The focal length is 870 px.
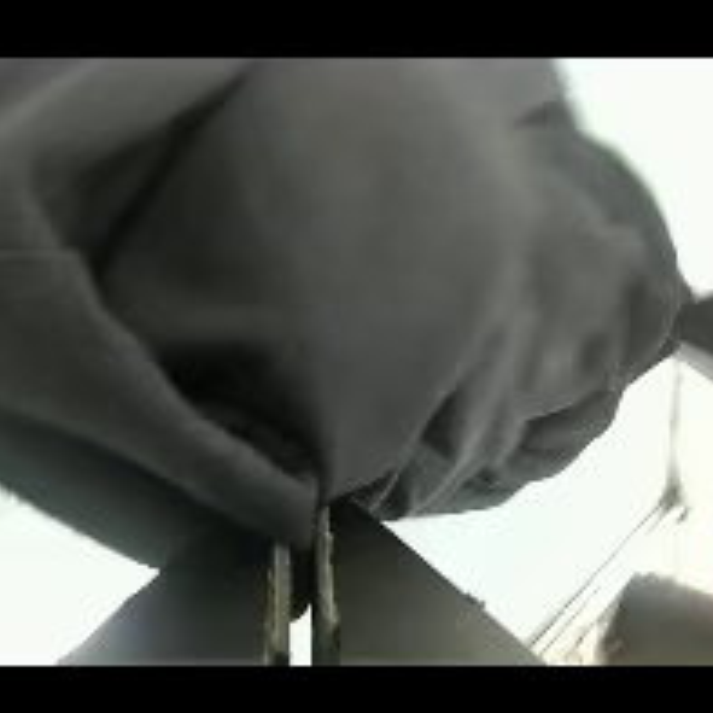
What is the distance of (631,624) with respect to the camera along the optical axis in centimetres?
64.3

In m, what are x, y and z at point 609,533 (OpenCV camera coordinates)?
(0.169, 0.119, 0.588)

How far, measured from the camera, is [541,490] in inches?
18.95

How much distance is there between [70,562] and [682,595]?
1.808ft

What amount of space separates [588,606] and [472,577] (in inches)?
7.04

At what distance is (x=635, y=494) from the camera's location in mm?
626

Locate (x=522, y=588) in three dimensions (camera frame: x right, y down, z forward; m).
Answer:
(0.090, 0.126, 0.474)

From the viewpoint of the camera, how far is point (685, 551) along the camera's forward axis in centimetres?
76.4

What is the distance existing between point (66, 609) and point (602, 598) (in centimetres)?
44.8

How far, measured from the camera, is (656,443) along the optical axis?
2.151 ft

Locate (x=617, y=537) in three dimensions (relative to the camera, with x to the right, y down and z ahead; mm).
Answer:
(178, 124, 602)

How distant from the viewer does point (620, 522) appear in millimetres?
607

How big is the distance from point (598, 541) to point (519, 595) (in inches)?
4.79

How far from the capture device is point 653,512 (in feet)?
2.198

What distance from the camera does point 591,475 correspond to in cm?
54.8

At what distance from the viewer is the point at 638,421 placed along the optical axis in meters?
0.612
